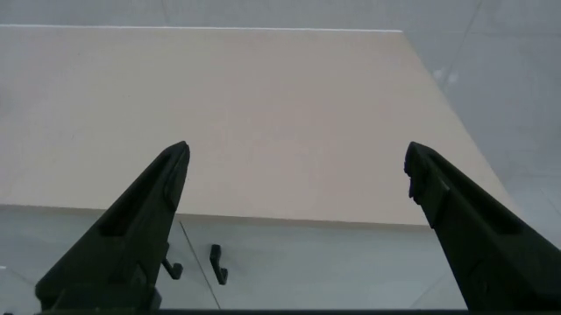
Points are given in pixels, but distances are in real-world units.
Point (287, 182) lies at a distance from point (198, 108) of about 215 mm.
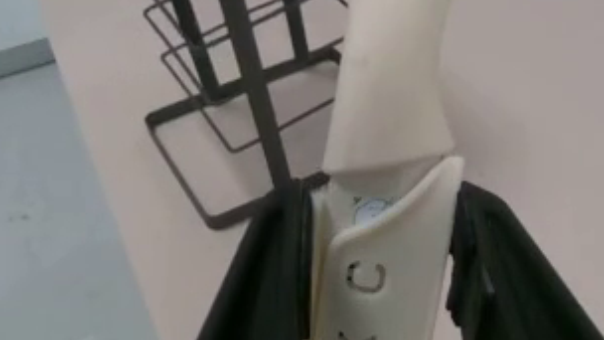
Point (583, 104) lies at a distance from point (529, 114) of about 35 mm.
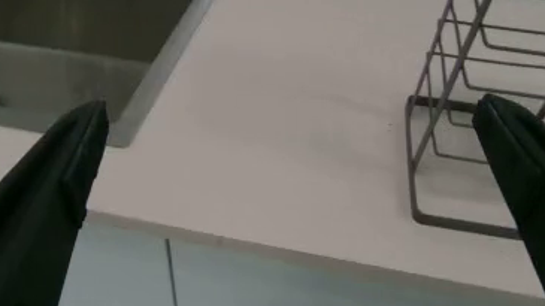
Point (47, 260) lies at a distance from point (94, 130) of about 37 mm.
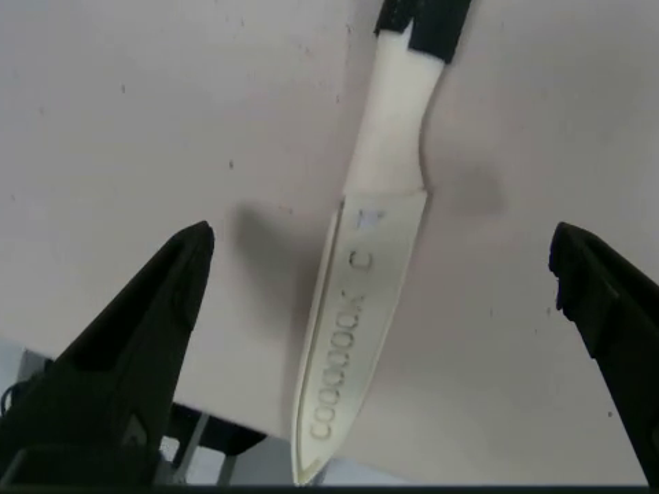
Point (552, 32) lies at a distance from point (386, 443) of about 140 mm.
